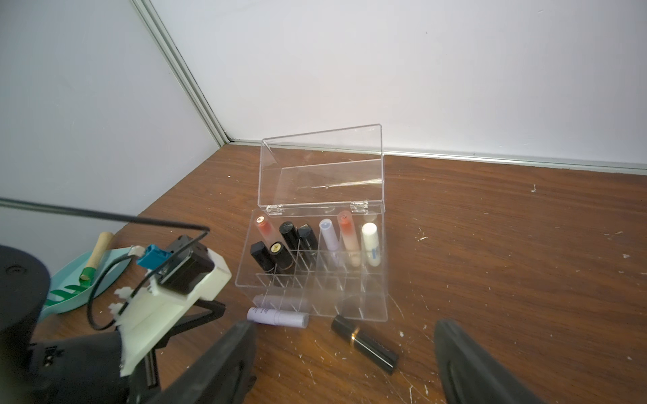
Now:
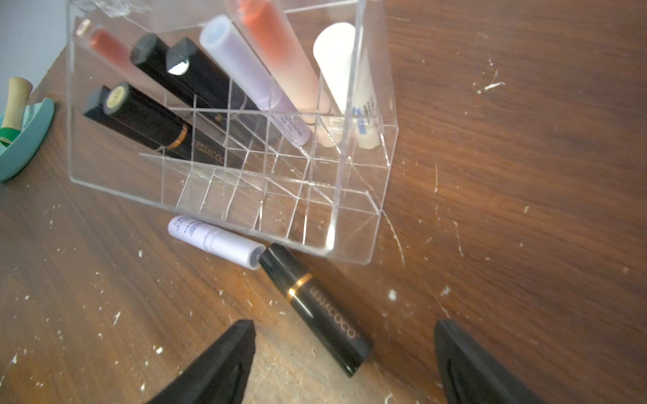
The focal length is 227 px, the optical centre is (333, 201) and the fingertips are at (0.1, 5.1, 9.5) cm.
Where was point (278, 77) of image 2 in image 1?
[344, 239]
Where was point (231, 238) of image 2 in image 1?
[293, 314]
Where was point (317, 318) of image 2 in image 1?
[369, 347]
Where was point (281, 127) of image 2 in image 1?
[335, 258]
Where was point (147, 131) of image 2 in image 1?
[282, 261]
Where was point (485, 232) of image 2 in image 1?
[434, 297]
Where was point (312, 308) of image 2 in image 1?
[365, 342]
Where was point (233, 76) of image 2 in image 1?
[325, 239]
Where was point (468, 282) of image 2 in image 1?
[433, 321]
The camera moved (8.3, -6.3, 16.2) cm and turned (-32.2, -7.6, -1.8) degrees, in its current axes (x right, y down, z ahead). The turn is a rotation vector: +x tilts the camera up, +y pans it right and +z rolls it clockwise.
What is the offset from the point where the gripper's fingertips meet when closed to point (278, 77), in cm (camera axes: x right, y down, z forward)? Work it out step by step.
Match in image 1: (344, 239)
Lens distortion: small
Without the rotation = (344, 239) rotated by (32.2, 7.6, 1.8) degrees = (378, 106)
Disparity in x = 378 - 278 = 100 px
Pixels from centre = 378 - 333 = 45 px
Depth = (focal length · move right - pixels from centre · move ahead) / disparity = (227 · 8.3 - 45 · 16.2) / 100 = (1884.1 - 729) / 100 = 1155.1 / 100 = 11.6 cm
Right of the camera ≈ -2.8 cm
Down from the camera ≈ -6.0 cm
Offset = (right, down, depth) - fingertips = (-2.8, -6.0, 11.6) - (0.1, 5.1, 9.5) = (-2.9, -11.1, 2.1) cm
Between the fingers? no
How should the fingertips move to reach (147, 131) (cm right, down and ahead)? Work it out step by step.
Match in image 1: (282, 261)
Lens distortion: small
Without the rotation = (282, 261) rotated by (32.2, 7.6, 1.8) degrees = (313, 129)
Disparity in x = 313 - 147 = 166 px
Pixels from centre = 313 - 333 = -20 px
Depth = (focal length · move right - pixels from centre · move ahead) / disparity = (227 · 8.3 - (-20) · 16.2) / 166 = (1884.1 - (-324)) / 166 = 2208.1 / 166 = 13.3 cm
Right of the camera ≈ -11.0 cm
Down from the camera ≈ -3.9 cm
Offset = (right, down, depth) - fingertips = (-11.0, -3.9, 13.3) - (0.1, 5.1, 9.5) = (-11.1, -9.0, 3.8) cm
Between the fingers? no
